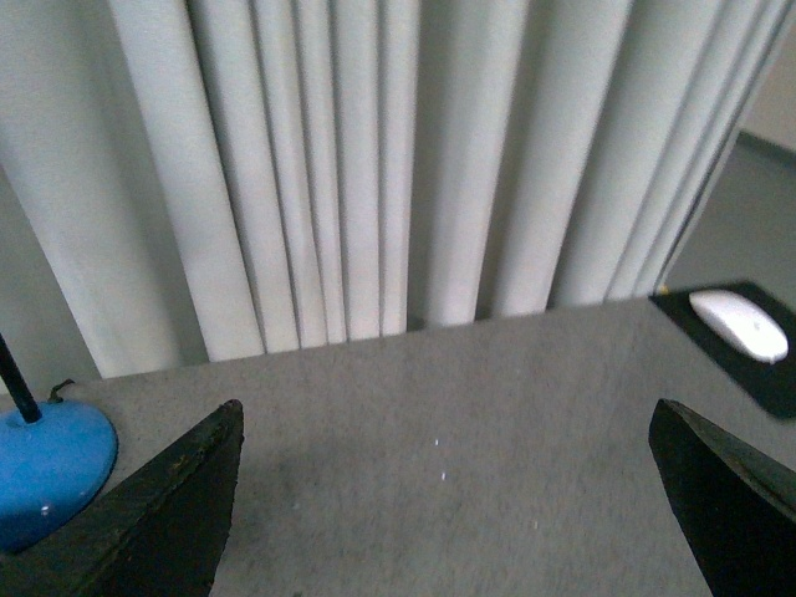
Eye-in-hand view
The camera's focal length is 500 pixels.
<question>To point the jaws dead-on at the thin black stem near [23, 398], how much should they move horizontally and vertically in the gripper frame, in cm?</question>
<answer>30.5 centimeters left, 18.8 centimeters down</answer>
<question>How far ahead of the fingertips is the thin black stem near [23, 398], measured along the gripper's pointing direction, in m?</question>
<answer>~0.220 meters</answer>
